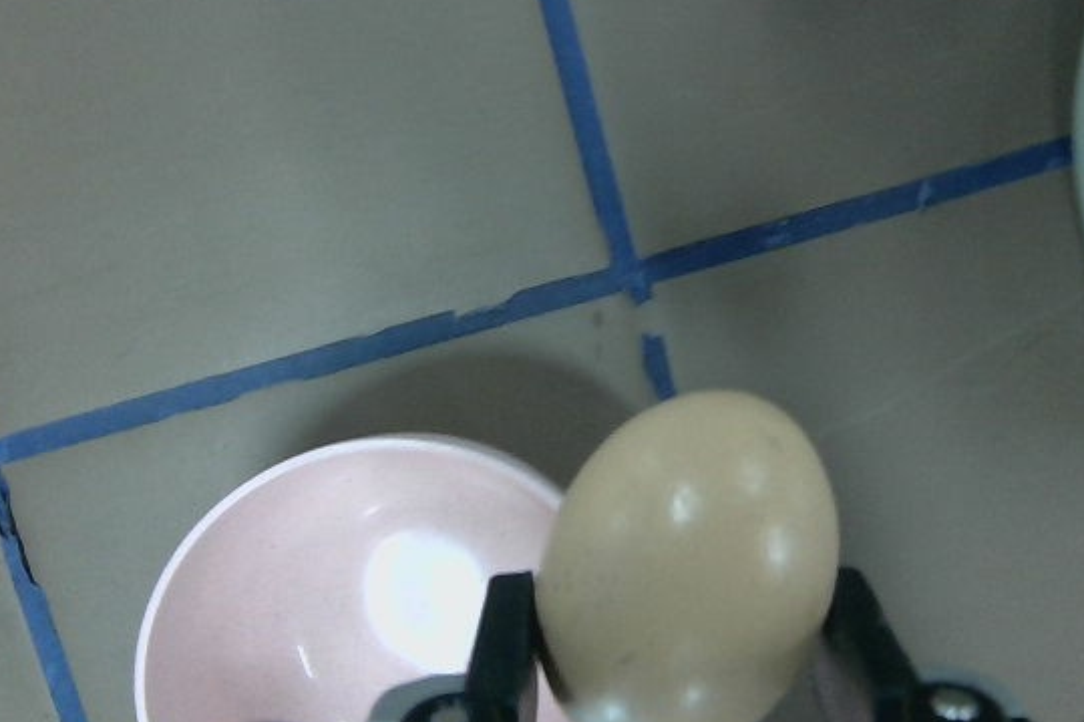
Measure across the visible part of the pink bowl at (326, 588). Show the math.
True size: about 12.6 cm
Edges: (139, 721), (519, 465)
Apparent size = sqrt((519 - 139)^2 + (721 - 465)^2) = 458 px
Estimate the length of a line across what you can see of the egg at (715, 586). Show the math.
True size: about 4.4 cm
Edges: (558, 519), (817, 630)
Apparent size = sqrt((817 - 558)^2 + (630 - 519)^2) = 282 px
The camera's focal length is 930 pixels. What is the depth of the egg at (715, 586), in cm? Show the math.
Depth = focal length * true size / apparent size = 930 * 4.4 / 282 = 14.5 cm
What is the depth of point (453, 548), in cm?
29.5
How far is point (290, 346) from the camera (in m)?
0.31
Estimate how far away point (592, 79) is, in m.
0.30
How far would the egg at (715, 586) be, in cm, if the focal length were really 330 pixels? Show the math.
Depth = focal length * true size / apparent size = 330 * 4.4 / 282 = 5.1 cm
